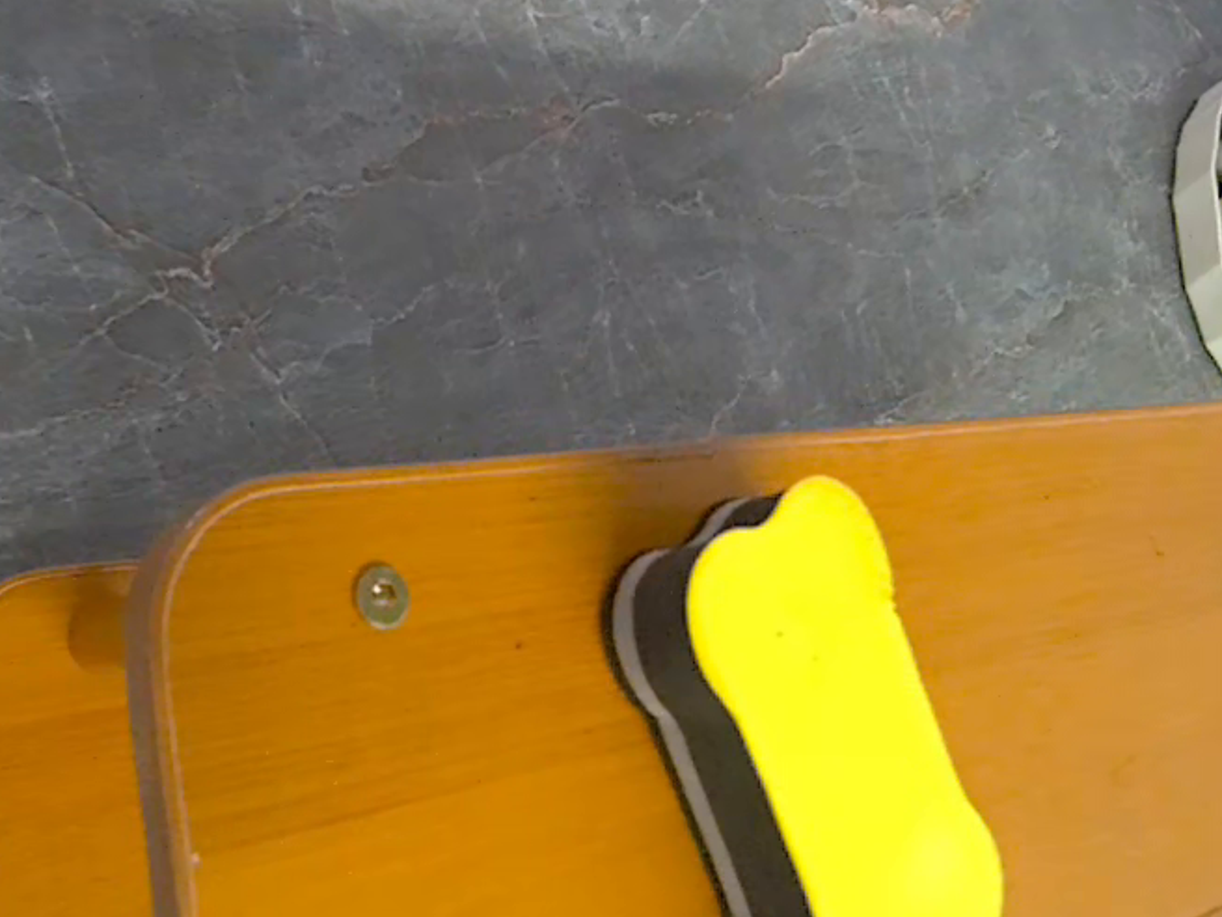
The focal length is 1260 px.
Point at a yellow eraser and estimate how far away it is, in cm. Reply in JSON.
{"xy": [755, 615], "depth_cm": 16.5}
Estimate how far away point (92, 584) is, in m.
0.27
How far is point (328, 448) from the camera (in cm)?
31.9
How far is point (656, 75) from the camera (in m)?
0.39
